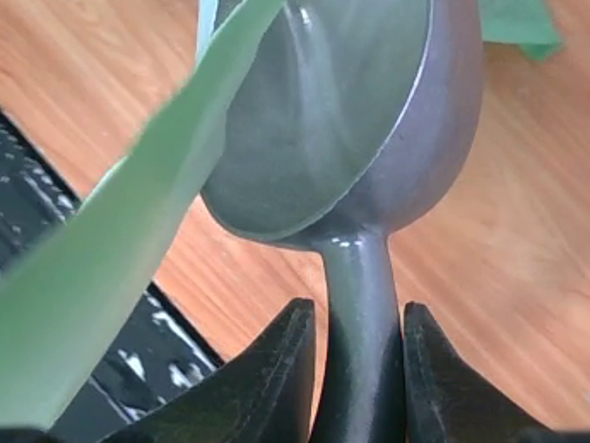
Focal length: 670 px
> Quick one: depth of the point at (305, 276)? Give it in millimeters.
About 389 millimeters from the camera.
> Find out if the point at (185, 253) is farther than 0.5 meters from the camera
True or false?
False
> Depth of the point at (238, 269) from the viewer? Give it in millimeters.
The camera is 399 millimeters from the point at (238, 269).
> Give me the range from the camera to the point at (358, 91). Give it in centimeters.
I'd say 14.8 centimeters.
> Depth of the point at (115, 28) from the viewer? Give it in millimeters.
I'd estimate 412 millimeters.
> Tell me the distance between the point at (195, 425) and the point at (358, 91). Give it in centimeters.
Best guess: 8.8 centimeters.
